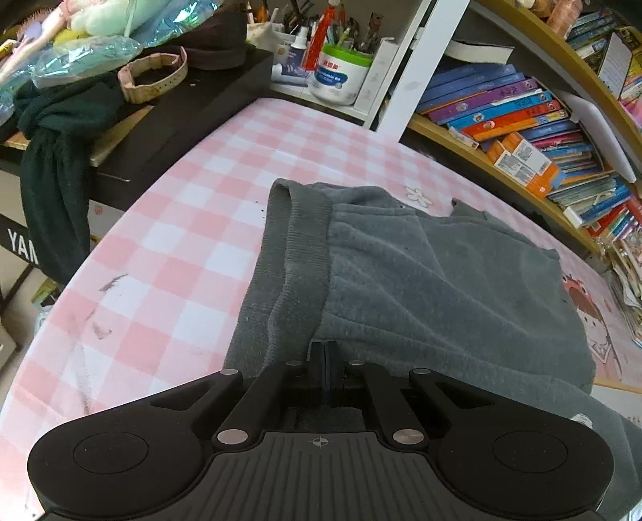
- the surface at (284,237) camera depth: 7.2 inches
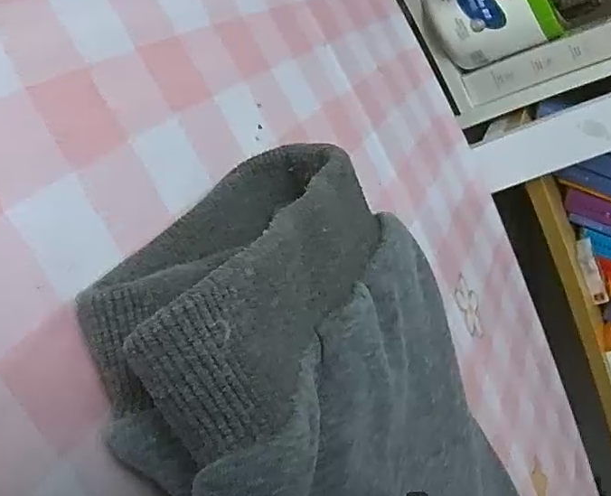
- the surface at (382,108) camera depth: 14.8 inches
